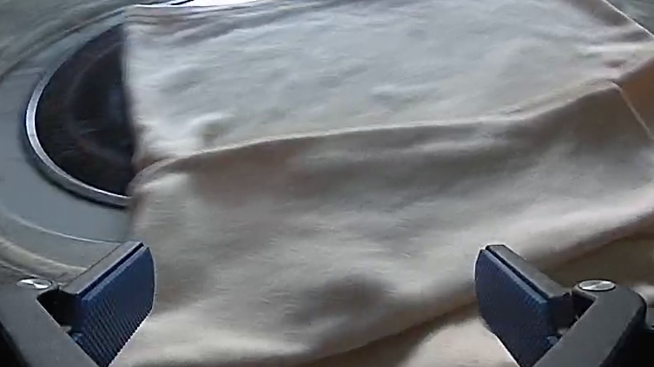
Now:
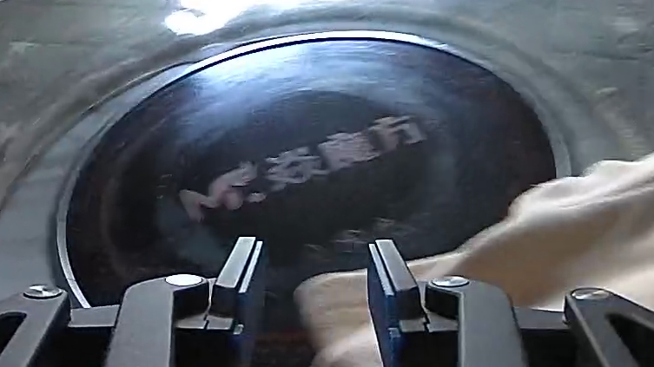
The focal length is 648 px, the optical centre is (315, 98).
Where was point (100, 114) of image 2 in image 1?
[82, 33]
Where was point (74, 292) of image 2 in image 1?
[33, 144]
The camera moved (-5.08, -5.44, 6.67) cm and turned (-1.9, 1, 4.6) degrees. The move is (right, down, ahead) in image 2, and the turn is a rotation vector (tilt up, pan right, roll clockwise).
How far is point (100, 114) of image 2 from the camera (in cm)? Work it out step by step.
In image 1: (82, 33)
Lens distortion: too large to triangulate
Depth by eye ~ 34.9 cm
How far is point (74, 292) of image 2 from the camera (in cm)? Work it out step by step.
In image 1: (33, 144)
Lens distortion: too large to triangulate
Depth by eye ~ 24.3 cm
